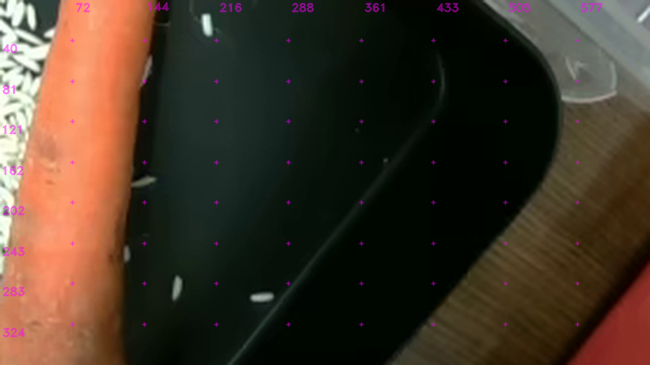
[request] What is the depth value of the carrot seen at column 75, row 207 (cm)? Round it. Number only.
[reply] 16
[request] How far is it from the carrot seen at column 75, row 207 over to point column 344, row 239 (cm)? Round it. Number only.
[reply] 7
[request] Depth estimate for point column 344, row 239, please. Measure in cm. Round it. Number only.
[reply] 21
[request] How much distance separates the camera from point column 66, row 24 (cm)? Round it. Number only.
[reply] 16
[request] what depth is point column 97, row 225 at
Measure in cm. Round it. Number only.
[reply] 17
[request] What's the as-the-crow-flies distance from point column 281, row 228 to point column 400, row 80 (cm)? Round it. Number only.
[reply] 5
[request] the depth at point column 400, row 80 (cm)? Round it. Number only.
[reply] 20
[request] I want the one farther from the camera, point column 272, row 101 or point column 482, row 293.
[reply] point column 482, row 293
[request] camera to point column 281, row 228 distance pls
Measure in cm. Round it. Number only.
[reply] 20
